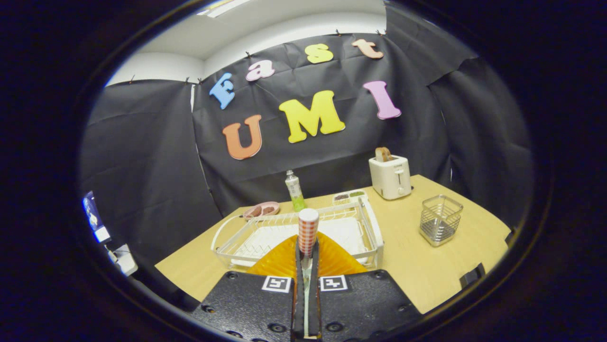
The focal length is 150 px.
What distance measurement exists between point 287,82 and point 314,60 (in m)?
0.278

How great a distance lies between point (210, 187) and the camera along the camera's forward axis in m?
0.939

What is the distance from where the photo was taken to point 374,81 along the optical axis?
0.696 m

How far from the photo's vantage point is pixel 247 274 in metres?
0.065

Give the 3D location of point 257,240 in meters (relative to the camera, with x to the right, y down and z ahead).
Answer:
(-0.168, 0.252, 0.447)

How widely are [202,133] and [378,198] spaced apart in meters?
1.193

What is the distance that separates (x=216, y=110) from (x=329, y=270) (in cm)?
122.0

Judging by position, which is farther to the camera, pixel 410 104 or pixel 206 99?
pixel 206 99

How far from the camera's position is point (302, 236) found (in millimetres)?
101

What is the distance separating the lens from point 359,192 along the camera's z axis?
71.4 cm

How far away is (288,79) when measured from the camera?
0.787 meters

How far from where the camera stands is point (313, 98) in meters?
0.788

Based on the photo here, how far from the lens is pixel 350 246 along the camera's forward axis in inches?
12.91

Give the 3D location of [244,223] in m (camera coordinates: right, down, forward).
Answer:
(-0.297, 0.258, 0.639)

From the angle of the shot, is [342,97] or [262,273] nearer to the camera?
[262,273]

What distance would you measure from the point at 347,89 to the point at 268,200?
0.931 m

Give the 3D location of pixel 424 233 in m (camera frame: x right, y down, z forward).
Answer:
(0.282, 0.164, 0.258)

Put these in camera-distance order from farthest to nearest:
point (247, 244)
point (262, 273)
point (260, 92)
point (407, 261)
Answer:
point (260, 92)
point (247, 244)
point (407, 261)
point (262, 273)

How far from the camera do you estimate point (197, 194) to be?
0.825m

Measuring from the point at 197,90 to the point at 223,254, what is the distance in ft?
4.588

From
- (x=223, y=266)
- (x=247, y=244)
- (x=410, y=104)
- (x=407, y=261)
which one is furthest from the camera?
(x=410, y=104)

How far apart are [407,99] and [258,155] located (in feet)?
3.331
